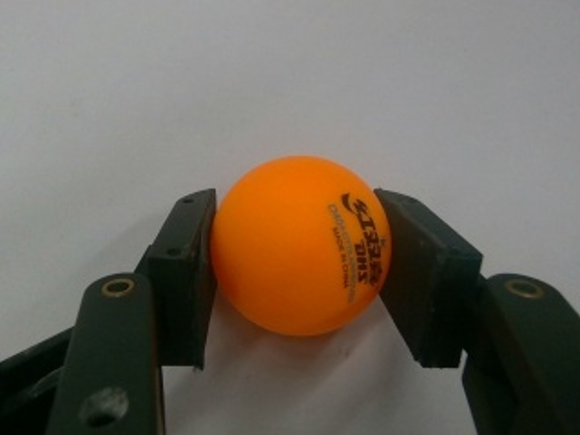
| the orange ball @ (299, 247) vs the point at (49, 234) farther | the point at (49, 234) |
| the point at (557, 167) depth estimate | 13.9 centimeters |
| the point at (372, 44) depth (from camera) | 16.1 centimeters |
| camera distance difference the point at (80, 292) vs the point at (312, 220) | 3.5 centimeters |
| the point at (298, 379) distance to camera | 9.9 centimeters |
